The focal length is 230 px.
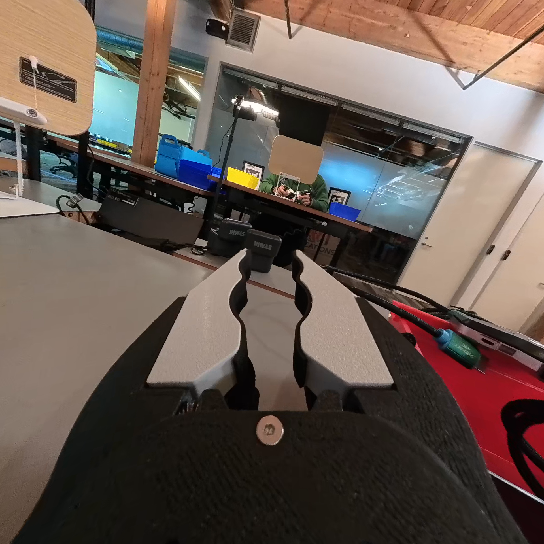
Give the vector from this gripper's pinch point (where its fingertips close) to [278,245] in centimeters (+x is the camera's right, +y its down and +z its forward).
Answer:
(1.3, -4.1, 31.9)

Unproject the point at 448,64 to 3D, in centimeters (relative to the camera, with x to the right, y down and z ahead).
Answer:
(223.9, -263.8, 289.8)

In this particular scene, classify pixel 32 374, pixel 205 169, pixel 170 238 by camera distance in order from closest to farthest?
pixel 32 374
pixel 170 238
pixel 205 169

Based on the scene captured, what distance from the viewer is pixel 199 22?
10.520ft

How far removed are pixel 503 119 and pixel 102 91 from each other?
6043 millimetres

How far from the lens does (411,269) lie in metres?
3.746

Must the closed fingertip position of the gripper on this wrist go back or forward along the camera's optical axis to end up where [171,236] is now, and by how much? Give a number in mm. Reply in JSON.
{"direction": "forward", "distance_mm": 390}

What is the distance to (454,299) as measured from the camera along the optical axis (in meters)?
3.766

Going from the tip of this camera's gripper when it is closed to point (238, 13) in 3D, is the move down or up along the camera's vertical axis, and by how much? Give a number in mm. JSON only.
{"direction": "up", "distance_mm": 3497}

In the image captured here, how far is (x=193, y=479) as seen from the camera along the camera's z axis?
43mm

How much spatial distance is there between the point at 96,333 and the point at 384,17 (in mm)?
4455

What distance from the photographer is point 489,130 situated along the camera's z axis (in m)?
3.083

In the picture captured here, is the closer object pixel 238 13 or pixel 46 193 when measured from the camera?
pixel 46 193

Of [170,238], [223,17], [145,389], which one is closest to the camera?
[145,389]

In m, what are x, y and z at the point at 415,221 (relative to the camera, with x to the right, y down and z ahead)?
(2.252, -0.783, 3.574)

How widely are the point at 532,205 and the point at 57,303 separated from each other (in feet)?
16.378

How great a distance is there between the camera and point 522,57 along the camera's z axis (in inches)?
108.47

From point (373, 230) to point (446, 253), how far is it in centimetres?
116.0

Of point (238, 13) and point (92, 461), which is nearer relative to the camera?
point (92, 461)

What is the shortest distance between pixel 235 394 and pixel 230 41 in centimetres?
453.1

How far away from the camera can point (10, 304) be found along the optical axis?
20.9 cm

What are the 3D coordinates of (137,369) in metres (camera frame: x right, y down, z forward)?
(-0.040, 0.029, 0.067)

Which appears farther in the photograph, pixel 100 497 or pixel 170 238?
pixel 170 238

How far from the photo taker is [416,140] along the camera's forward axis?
3.297 m

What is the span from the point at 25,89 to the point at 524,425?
74.2 cm

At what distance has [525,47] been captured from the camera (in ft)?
8.919

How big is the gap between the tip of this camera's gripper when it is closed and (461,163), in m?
4.288
